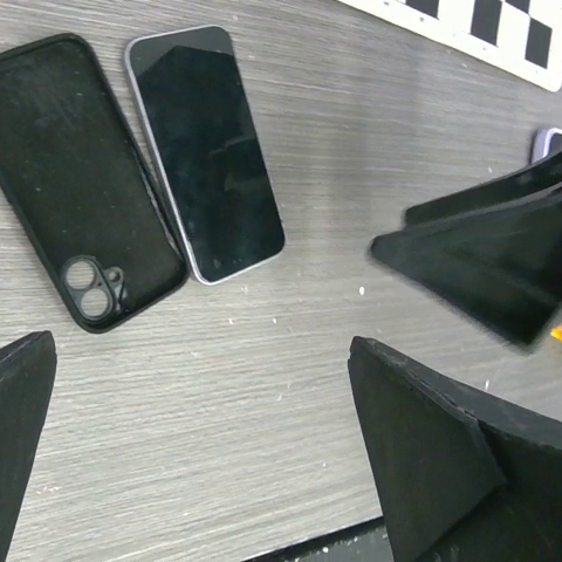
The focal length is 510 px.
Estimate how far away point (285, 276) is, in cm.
34.9
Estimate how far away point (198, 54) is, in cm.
29.9
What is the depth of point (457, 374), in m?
0.445
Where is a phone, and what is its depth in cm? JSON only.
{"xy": [183, 70], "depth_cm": 29.5}
